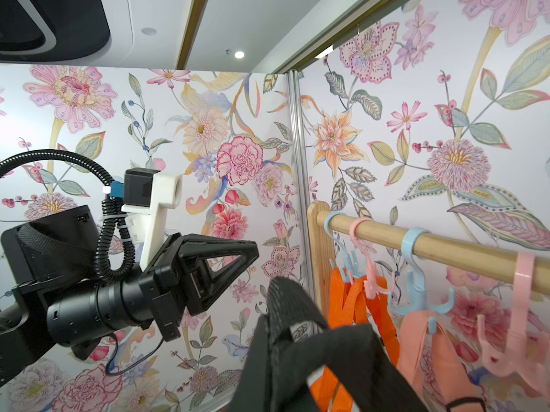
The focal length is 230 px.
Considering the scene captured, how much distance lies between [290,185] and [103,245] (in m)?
0.67

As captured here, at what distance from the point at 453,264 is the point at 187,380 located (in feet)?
2.70

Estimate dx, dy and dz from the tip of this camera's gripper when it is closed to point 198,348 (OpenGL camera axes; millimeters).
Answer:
(-245, -380, -657)

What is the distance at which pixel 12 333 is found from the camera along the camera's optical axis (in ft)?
0.64

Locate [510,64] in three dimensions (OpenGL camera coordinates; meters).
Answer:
(0.362, 0.203, -0.352)

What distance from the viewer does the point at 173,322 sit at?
0.20m

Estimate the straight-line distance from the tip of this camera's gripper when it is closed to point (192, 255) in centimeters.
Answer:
14.6

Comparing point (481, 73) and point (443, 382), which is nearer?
point (443, 382)

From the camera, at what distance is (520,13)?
0.33 meters

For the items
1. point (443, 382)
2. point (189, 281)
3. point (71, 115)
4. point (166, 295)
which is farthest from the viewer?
point (71, 115)

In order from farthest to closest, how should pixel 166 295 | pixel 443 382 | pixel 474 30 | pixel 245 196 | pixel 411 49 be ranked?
pixel 245 196, pixel 411 49, pixel 474 30, pixel 443 382, pixel 166 295

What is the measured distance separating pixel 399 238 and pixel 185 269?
25.3 cm

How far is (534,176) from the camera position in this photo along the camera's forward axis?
0.36m

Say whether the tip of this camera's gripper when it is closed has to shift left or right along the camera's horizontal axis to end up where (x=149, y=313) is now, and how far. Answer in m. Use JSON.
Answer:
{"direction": "left", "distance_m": 0.119}

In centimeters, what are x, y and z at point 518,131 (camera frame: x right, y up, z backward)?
(37.9, 10.9, -36.1)

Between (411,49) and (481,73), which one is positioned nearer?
(481,73)

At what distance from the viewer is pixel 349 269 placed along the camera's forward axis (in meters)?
0.40

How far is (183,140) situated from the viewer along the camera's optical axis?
0.66 metres

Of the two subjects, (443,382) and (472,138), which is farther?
(472,138)

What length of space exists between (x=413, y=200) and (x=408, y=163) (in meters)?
0.08

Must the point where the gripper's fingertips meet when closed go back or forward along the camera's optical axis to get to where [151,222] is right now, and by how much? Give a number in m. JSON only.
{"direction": "forward", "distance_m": 0.113}

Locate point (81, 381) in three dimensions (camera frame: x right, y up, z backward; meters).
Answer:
(-0.510, -0.431, -0.613)

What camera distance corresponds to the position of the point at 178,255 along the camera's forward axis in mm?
216

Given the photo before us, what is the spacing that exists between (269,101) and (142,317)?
70.4cm

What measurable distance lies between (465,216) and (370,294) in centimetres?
26.2

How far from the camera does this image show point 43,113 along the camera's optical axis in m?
0.51

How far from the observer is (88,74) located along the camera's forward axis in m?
0.54
